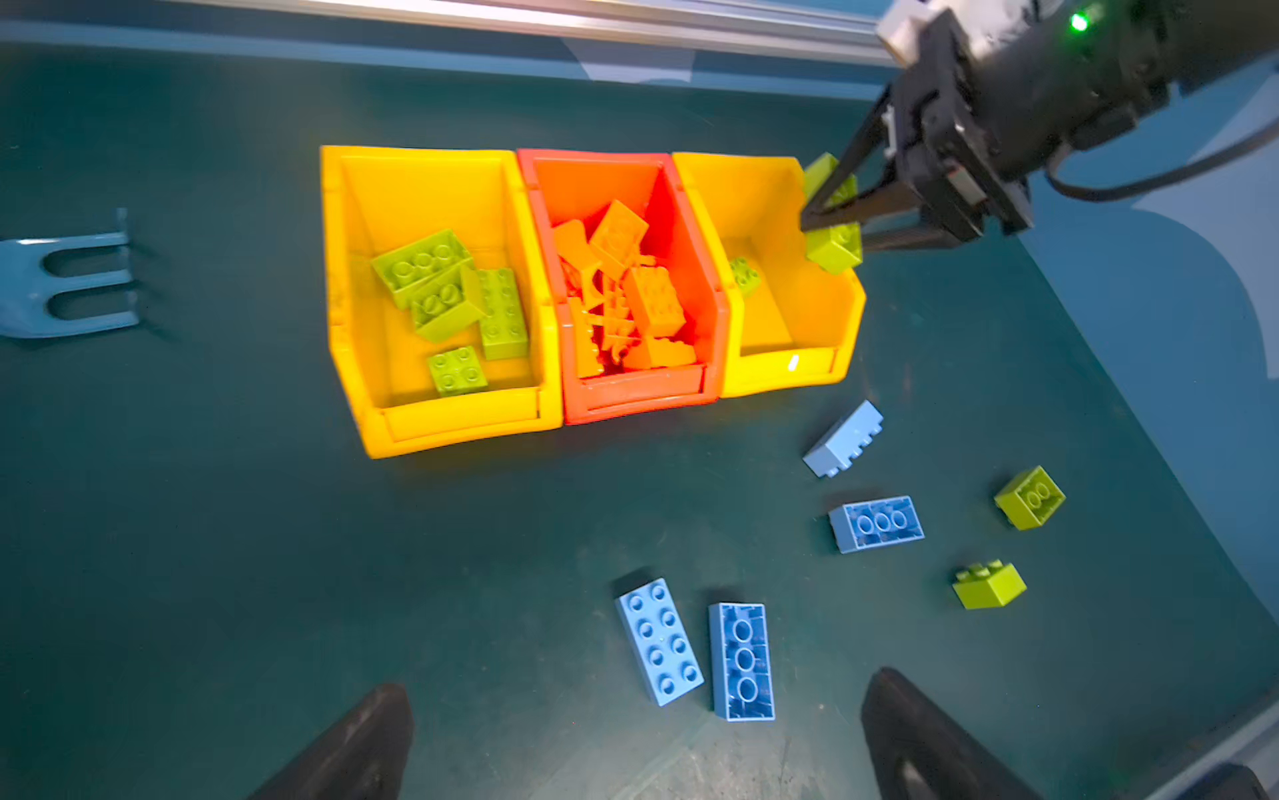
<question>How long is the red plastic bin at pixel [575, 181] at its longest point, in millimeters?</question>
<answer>Around 179 millimeters, longest side.</answer>
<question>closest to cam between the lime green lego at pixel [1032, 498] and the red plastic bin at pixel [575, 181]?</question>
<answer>The red plastic bin, by the look of it.</answer>
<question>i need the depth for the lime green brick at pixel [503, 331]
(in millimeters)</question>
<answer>The depth is 320 millimeters.</answer>
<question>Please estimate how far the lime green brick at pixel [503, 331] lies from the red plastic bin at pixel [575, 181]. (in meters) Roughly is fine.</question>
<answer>approx 0.12 meters</answer>
